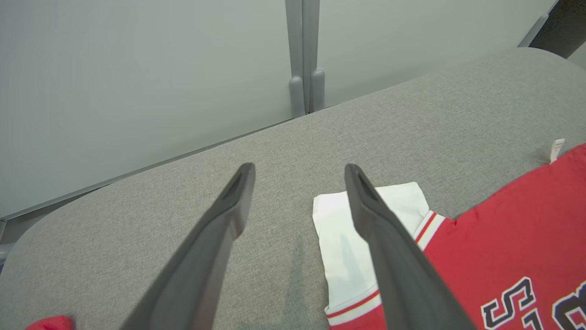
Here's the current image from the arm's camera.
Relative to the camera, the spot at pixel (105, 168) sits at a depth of 62cm.
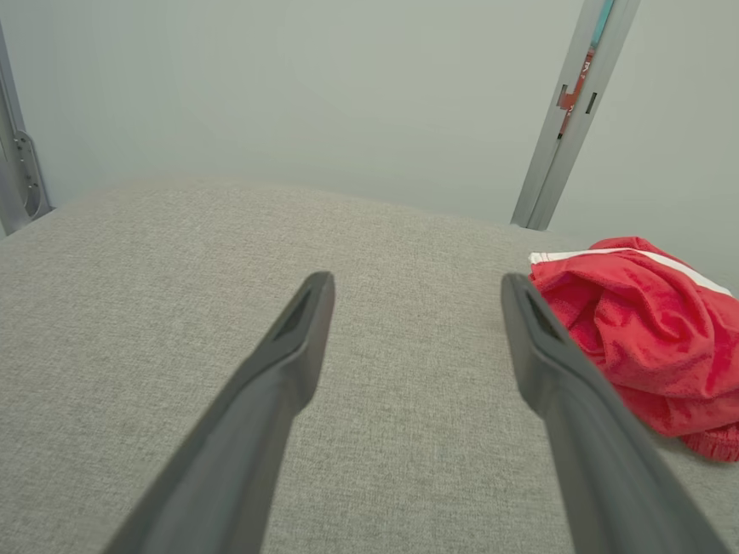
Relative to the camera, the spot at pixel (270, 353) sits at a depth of 8cm.
